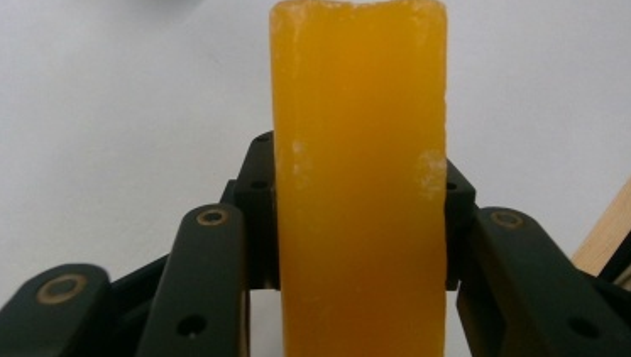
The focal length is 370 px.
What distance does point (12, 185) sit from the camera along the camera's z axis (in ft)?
0.574

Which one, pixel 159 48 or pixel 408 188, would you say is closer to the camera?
pixel 408 188

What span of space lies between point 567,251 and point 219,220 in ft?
0.674

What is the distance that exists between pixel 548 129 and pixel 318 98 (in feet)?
0.625

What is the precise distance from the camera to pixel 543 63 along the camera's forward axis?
0.209 meters

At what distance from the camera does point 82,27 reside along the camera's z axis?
0.607ft

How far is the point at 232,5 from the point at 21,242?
15.7cm

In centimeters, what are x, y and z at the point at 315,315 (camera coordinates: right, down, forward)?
(0.0, 2.9, 7.7)

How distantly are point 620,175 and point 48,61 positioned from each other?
317mm

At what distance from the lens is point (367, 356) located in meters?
0.079

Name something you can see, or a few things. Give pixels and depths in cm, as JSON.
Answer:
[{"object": "sponge", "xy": [361, 203], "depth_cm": 7.3}]

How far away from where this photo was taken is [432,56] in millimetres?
69

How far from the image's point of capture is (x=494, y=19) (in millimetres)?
208

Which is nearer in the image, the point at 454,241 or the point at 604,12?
the point at 454,241

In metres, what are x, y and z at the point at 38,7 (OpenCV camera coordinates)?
(-0.143, -0.088, 0.184)

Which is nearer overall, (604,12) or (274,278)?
(274,278)

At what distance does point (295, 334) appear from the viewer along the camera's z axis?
7.9cm

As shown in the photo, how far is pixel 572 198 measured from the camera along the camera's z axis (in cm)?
20.5
